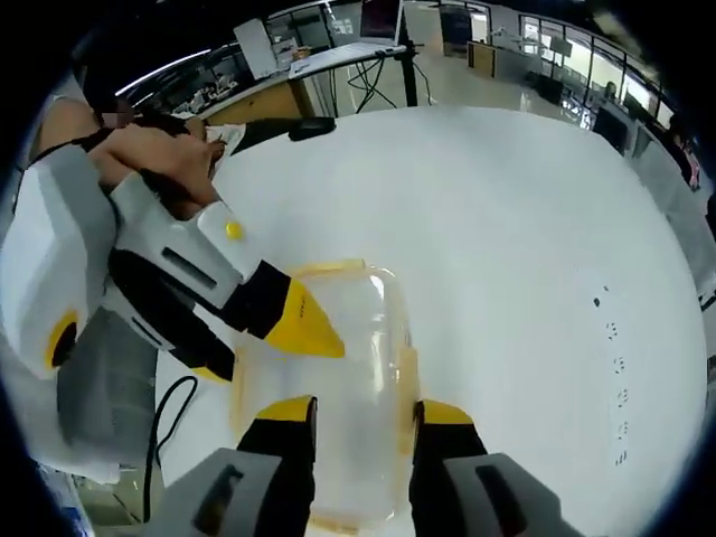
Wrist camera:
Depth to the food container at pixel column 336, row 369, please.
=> Roughly 200mm.
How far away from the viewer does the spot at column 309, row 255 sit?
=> Roughly 261mm.
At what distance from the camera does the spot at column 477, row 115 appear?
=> Roughly 367mm.
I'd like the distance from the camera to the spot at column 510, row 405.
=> Roughly 155mm.
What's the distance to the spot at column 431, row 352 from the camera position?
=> Roughly 192mm.
